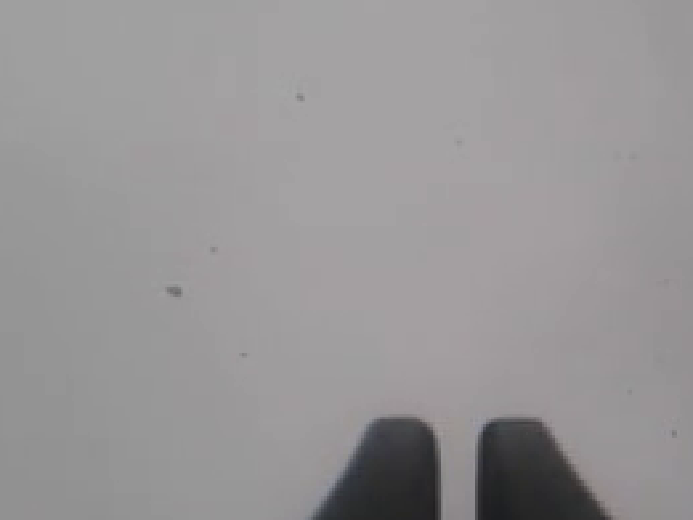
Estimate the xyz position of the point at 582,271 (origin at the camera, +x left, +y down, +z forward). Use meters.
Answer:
(-0.103, 0.005, 0.562)

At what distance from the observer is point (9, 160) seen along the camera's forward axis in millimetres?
553

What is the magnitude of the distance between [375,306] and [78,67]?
15.8 centimetres

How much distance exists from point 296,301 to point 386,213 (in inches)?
2.13

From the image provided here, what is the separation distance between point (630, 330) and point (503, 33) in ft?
0.47

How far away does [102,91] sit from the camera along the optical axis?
547 millimetres

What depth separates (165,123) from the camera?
54.9 centimetres

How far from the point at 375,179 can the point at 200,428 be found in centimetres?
13.2

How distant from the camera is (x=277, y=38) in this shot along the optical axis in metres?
0.54

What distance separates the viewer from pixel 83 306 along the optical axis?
0.56 meters

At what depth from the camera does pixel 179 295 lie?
22.18 inches

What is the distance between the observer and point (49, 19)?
21.31 inches

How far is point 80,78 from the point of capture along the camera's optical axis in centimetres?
54.6

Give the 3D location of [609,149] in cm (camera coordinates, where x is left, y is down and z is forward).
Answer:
(-11.2, -4.7, 55.0)

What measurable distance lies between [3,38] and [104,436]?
0.17 m

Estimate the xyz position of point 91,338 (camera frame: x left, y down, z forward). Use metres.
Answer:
(0.107, 0.033, 0.568)

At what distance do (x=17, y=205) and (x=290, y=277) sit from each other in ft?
0.38

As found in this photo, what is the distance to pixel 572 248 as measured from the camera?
559mm
